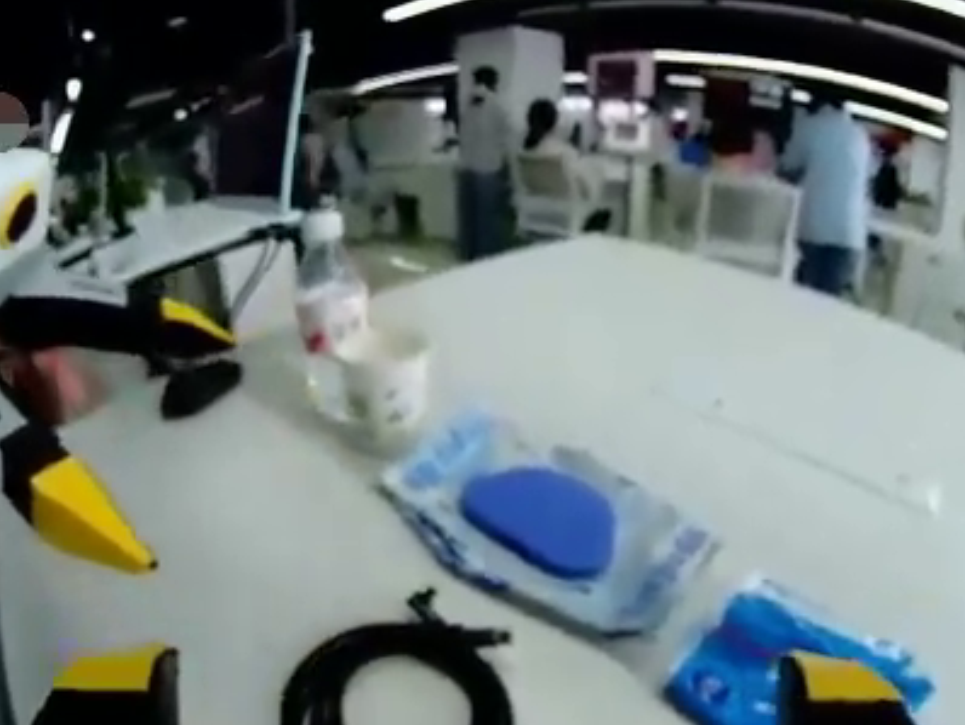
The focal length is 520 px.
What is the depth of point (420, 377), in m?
0.375
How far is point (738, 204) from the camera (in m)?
1.860
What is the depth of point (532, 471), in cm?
35.7
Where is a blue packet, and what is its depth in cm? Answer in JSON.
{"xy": [723, 684], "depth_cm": 20.8}
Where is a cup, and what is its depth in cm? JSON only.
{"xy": [384, 386], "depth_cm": 36.4}
